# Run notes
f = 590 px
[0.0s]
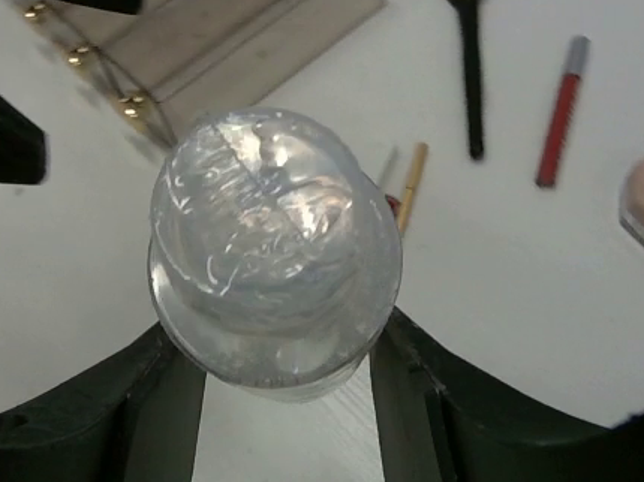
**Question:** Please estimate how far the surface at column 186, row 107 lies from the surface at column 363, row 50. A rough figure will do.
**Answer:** 15 cm.

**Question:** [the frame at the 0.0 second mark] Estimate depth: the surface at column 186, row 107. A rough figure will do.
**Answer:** 44 cm.

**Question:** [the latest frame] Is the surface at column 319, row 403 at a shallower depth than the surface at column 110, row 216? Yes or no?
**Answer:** Yes.

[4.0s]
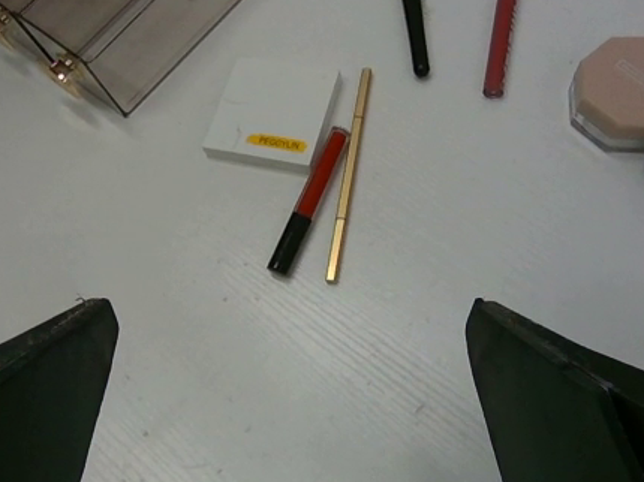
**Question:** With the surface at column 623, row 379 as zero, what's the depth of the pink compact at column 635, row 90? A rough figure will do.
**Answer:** 25 cm.

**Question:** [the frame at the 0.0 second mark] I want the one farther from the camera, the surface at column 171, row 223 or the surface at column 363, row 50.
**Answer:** The surface at column 363, row 50.

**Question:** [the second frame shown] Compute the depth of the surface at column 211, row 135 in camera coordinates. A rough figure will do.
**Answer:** 39 cm.

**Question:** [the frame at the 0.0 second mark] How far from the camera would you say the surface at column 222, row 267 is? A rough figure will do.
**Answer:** 8 cm.

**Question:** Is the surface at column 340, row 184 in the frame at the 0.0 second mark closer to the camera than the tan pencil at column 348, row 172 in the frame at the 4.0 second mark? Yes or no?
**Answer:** Yes.

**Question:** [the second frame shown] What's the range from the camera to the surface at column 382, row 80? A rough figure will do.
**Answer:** 40 cm.

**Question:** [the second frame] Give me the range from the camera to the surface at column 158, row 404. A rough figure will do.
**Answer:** 33 cm.

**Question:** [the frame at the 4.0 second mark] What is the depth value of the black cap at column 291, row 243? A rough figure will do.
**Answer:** 35 cm.

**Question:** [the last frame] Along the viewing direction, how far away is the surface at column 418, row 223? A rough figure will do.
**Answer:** 36 cm.

